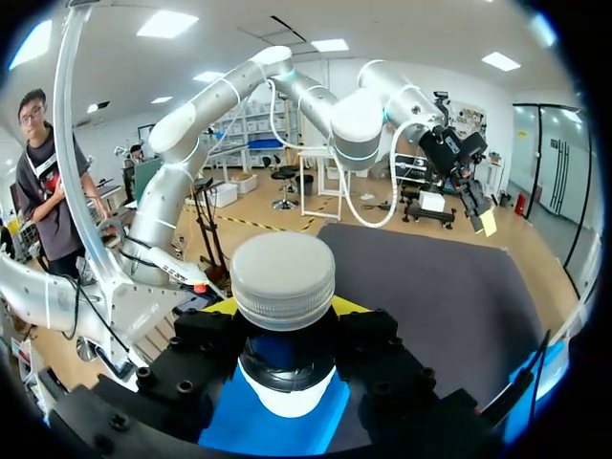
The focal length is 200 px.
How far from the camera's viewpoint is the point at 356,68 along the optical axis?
303.6 cm

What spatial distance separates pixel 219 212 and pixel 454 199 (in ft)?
12.533

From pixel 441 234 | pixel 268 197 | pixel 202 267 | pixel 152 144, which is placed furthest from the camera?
pixel 268 197

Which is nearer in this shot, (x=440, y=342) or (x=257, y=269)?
(x=257, y=269)

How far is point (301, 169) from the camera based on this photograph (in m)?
2.154

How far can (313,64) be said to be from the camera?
328.4 centimetres

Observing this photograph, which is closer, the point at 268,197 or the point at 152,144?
the point at 152,144

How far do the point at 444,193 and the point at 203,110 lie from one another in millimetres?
3894

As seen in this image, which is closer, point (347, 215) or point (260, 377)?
point (260, 377)

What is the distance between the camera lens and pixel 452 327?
0.829 feet

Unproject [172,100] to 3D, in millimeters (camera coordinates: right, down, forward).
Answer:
(-3312, -3343, 4006)

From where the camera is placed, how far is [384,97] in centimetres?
28.7

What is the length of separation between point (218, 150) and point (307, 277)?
317.2 cm

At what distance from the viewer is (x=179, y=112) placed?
0.386 m

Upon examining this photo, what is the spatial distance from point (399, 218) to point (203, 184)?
2147 mm

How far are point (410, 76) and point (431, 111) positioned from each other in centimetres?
417.0

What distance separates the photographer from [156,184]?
41.2 centimetres

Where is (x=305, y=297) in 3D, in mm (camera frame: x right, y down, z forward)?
(4, 27, 69)

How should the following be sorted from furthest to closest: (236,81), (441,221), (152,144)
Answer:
(441,221)
(236,81)
(152,144)

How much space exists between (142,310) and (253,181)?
309.0 centimetres

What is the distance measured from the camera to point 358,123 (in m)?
0.313

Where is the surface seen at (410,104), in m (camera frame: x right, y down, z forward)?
(0.196, -0.201, 0.256)

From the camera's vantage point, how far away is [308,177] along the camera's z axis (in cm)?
284.7
